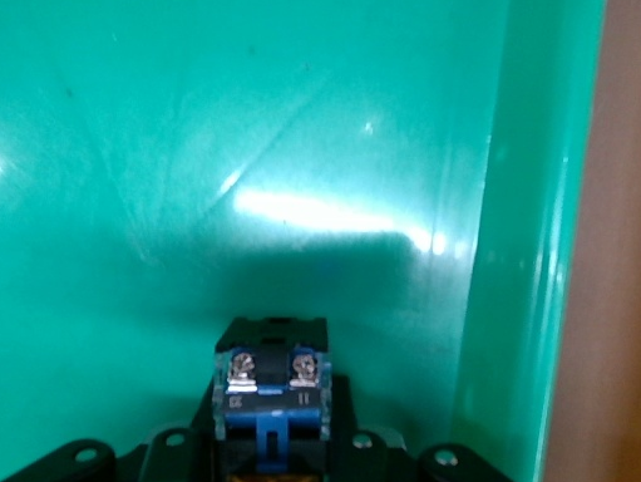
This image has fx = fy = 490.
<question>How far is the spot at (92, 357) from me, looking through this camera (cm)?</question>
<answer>The depth is 16.4 cm.</answer>
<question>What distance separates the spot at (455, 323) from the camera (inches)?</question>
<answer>The spot at (455, 323) sits about 6.3 in away.</answer>
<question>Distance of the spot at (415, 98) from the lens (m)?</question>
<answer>The depth is 0.163 m.</answer>
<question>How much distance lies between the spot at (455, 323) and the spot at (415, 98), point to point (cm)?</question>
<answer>Around 7.6 cm.</answer>
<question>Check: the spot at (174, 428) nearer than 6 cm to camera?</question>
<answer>nope</answer>
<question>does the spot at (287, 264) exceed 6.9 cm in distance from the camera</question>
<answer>yep</answer>
